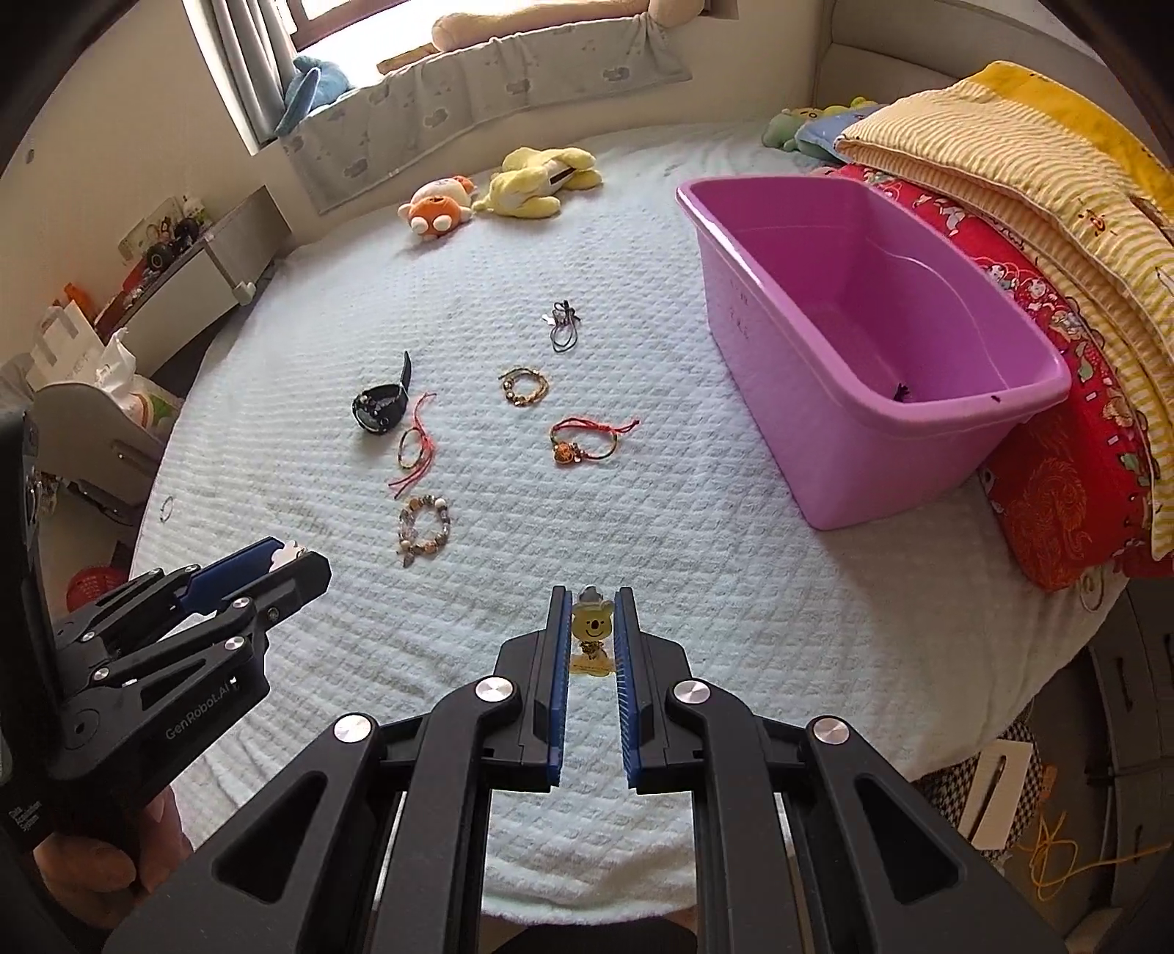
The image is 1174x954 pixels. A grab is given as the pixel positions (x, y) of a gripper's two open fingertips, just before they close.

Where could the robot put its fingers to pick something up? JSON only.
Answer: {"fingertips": [[359, 431], [395, 379]]}

